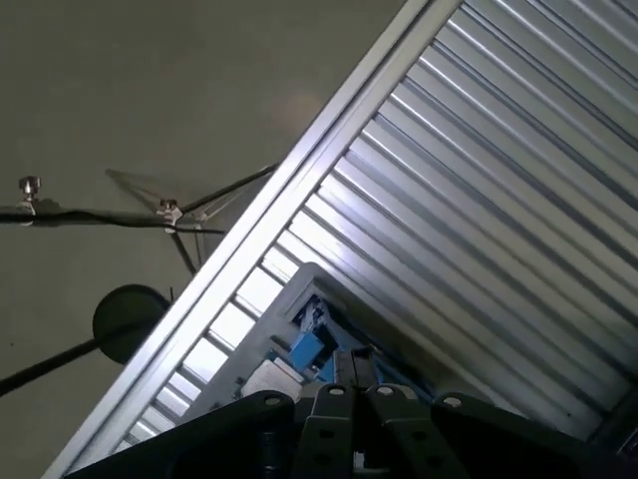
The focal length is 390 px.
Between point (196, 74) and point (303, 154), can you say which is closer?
point (303, 154)

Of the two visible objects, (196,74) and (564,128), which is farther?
(196,74)

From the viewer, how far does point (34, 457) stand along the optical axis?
3.915ft

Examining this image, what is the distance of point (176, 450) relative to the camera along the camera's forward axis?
0.081 m

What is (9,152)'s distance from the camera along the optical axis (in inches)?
45.00

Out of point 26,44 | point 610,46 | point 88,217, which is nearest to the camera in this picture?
point 610,46

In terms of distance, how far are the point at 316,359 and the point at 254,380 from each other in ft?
0.522

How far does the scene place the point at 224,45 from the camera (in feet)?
3.736

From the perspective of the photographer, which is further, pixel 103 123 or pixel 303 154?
pixel 103 123

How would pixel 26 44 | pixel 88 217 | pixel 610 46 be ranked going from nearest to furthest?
pixel 610 46
pixel 88 217
pixel 26 44

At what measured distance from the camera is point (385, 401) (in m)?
0.104

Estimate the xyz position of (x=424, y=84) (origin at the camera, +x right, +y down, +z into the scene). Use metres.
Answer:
(0.089, -0.136, 0.335)

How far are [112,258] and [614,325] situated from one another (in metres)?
1.204

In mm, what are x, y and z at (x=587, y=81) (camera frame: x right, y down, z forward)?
(230, -138, 333)

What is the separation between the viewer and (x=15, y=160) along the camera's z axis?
114.4 cm

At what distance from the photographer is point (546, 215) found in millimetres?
337

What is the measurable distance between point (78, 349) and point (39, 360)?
0.401 m

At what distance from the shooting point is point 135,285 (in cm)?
116.2

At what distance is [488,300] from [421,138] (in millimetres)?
153

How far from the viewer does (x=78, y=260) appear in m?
1.159

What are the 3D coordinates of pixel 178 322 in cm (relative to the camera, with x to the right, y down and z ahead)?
(-12.5, 7.1, 34.3)

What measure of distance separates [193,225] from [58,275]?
49.6 centimetres

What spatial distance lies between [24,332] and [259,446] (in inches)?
55.57
